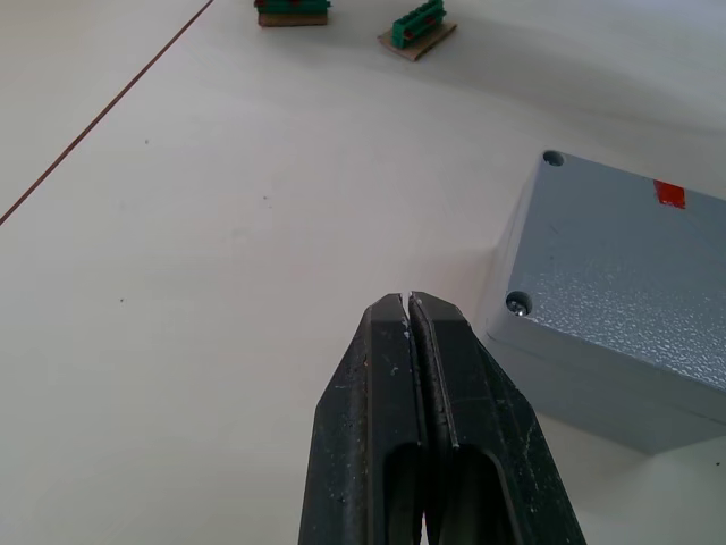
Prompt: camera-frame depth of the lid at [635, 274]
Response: Somewhere near 12.5 cm.

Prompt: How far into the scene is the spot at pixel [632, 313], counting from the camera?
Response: It's roughly 11.8 cm from the lens.

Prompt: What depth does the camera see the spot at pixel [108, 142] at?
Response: 21.8 cm.

